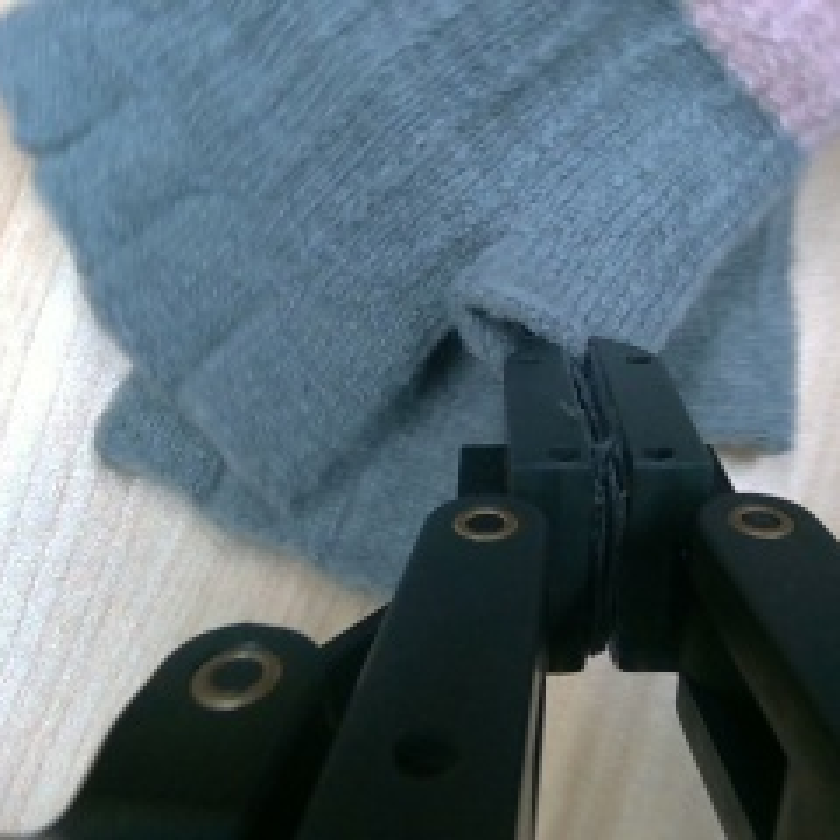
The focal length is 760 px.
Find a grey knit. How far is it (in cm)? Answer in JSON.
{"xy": [358, 180], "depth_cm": 12.2}
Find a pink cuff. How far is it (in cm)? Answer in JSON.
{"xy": [817, 54], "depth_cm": 12.8}
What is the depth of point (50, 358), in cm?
13.3
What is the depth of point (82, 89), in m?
0.127
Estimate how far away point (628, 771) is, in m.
0.133
